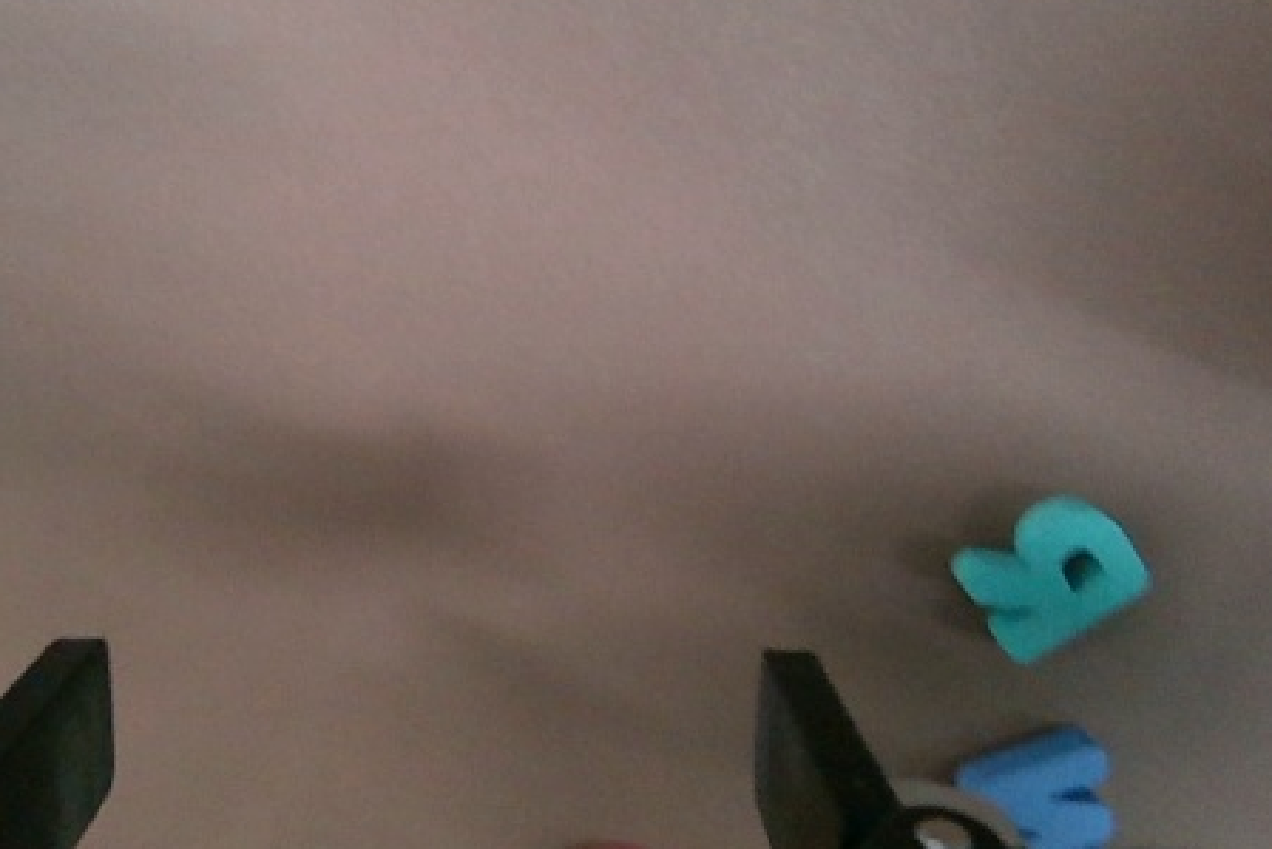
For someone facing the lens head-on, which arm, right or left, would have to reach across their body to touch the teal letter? right
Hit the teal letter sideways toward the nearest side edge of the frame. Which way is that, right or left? right
